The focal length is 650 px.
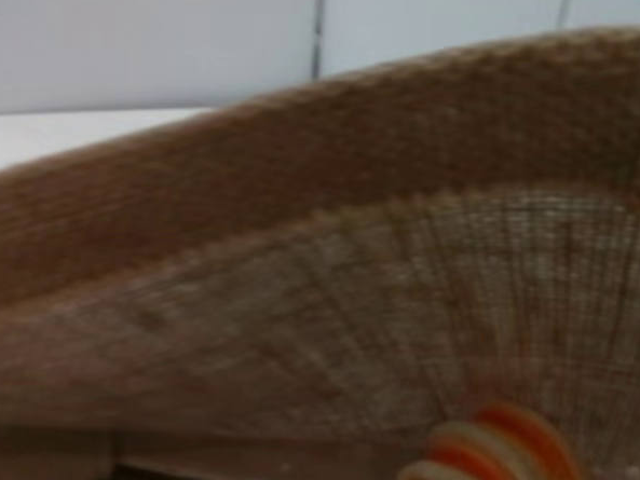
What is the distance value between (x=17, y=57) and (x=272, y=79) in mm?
269

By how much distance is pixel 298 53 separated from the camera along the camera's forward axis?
0.77 m

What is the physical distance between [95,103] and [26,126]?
8.3 cm

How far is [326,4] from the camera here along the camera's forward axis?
741 millimetres

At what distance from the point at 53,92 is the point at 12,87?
3.8 centimetres

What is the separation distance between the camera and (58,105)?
0.69m

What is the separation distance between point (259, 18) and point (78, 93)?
0.692 feet

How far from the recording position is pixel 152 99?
0.73 meters

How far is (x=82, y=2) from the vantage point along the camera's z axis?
2.147 feet

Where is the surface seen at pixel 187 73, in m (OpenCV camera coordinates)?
(-0.148, -0.185, 0.733)

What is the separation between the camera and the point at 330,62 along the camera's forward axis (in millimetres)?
769

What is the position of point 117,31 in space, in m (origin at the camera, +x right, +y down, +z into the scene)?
(-0.208, -0.214, 0.680)

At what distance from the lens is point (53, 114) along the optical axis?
68.4cm

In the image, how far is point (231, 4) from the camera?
0.71 metres

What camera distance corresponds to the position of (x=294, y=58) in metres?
0.77

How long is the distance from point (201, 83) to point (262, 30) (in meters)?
0.09

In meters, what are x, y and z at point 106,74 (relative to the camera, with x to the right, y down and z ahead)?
(-0.225, -0.174, 0.698)
